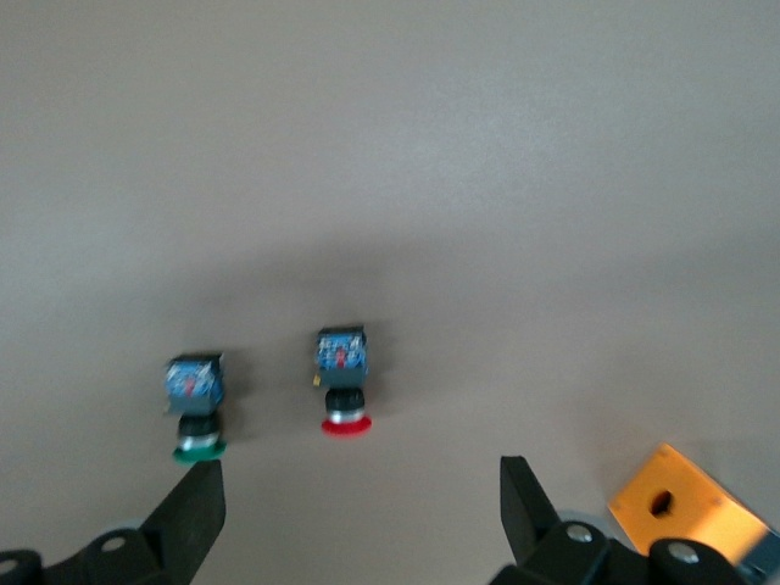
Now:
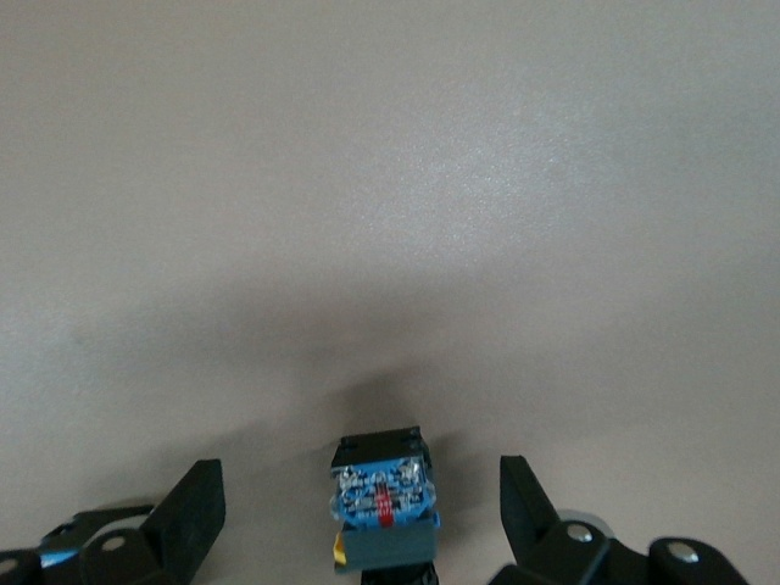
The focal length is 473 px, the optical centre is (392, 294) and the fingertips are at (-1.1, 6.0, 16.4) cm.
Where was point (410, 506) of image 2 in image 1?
[352, 359]
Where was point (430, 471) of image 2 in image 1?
[365, 344]
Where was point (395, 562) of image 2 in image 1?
[343, 386]
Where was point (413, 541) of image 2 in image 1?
[353, 377]
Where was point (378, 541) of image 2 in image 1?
[336, 375]
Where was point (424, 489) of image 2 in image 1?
[360, 352]
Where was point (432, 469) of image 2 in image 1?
[368, 344]
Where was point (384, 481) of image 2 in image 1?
[341, 346]
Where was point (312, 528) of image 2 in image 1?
[303, 368]
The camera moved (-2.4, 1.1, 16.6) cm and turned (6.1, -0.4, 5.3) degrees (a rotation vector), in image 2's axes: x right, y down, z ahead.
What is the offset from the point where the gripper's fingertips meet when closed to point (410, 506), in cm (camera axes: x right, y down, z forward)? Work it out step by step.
Same point in image 1: (352, 359)
Lens distortion: small
With the camera's turn undone = (352, 359) rotated by (-6.1, 0.4, -5.3) degrees = (363, 415)
Shift in y = 415 − 506 = -91 px
Pixels from centre = 415 − 294 = 121 px
Depth = (focal length × move down − pixels from centre × move ahead) / shift = (473 × 1.1 − 121 × 16.6) / (-91) = (520.3 − 2008.6) / (-91) = -1488.3 / (-91) = 16.4 cm
Right of the camera = (x − centre x) × depth / focal length = (410 − 392) × 16.4 / 473 = 0.6 cm
Down from the camera = (y − centre y) × depth / focal length = (506 − 294) × 16.4 / 473 = 7.4 cm
Offset = (right, down, depth) − fingertips = (0.6, 7.4, 16.4) − (-1.1, 6.0, 16.4) = (1.7, 1.4, 0.0) cm
Between the fingers? maybe
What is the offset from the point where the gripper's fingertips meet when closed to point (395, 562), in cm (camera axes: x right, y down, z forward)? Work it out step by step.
Same point in image 1: (343, 386)
Lens distortion: small
With the camera's turn undone = (343, 386) rotated by (-6.1, 0.4, -5.3) degrees = (356, 444)
Shift in y = 444 − 562 = -118 px
Pixels from centre = 444 − 294 = 150 px
Depth = (focal length × move down − pixels from centre × move ahead) / shift = (473 × 1.1 − 150 × 16.6) / (-118) = (520.3 − 2490) / (-118) = -1969.7 / (-118) = 16.7 cm
Right of the camera = (x − centre x) × depth / focal length = (395 − 392) × 16.7 / 473 = 0.1 cm
Down from the camera = (y − centre y) × depth / focal length = (562 − 294) × 16.7 / 473 = 9.5 cm
Offset = (right, down, depth) − fingertips = (0.1, 9.5, 16.7) − (-1.1, 6.0, 16.4) = (1.2, 3.5, 0.3) cm
Between the fingers? no
